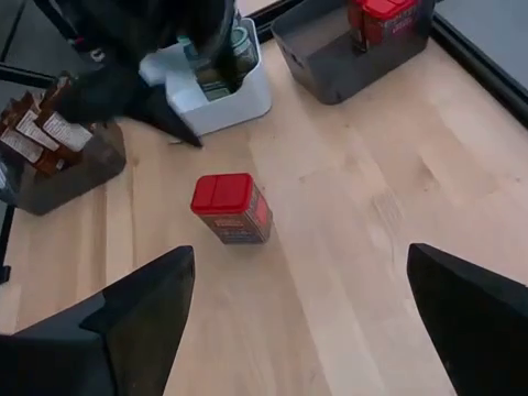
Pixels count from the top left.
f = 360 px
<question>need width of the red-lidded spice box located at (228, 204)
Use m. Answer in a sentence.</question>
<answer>The width across the red-lidded spice box located at (228, 204) works out to 0.085 m.</answer>
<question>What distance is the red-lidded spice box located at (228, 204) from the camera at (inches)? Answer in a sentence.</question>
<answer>From the lens, the red-lidded spice box located at (228, 204) is about 14.2 in away.</answer>
